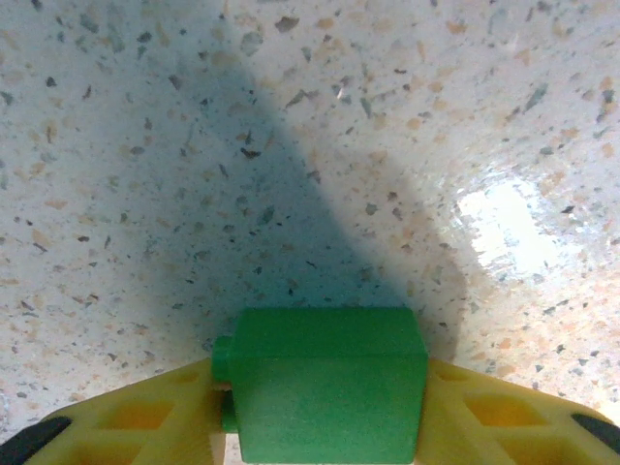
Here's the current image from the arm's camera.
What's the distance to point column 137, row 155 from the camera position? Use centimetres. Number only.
7.0
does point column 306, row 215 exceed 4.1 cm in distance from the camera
Yes.
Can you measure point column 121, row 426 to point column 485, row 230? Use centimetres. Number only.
8.0
